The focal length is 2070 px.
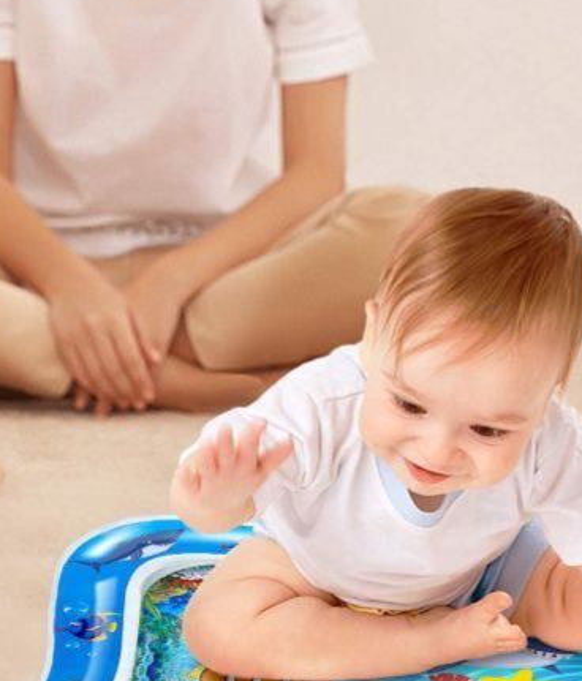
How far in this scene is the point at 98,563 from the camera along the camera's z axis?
1637 mm

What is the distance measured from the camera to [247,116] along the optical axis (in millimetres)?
2334

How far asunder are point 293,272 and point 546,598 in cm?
79

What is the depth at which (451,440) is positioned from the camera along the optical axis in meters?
1.29

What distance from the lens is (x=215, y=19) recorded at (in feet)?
7.51

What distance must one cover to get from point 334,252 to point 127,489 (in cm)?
42

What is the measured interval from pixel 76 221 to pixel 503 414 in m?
1.15

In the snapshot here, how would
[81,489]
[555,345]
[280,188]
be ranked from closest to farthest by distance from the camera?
[555,345]
[81,489]
[280,188]

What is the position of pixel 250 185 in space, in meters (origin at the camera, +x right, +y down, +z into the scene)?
(-0.05, -0.18, 2.36)

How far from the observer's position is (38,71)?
230cm

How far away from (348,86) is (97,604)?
47.3 inches

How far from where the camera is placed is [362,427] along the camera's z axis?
134 cm

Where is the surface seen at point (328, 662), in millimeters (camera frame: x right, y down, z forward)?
(25, 216, 1391)

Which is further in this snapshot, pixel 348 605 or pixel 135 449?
pixel 135 449

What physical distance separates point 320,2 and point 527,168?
582 millimetres

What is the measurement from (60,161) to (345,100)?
328mm

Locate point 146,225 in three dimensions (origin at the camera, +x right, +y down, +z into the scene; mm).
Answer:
(-164, -131, 2348)

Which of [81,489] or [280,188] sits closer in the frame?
[81,489]

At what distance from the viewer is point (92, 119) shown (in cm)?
232

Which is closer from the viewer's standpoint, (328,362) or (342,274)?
(328,362)

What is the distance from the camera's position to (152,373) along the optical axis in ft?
7.08

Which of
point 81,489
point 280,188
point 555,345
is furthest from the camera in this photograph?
point 280,188

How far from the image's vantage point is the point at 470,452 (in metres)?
1.29
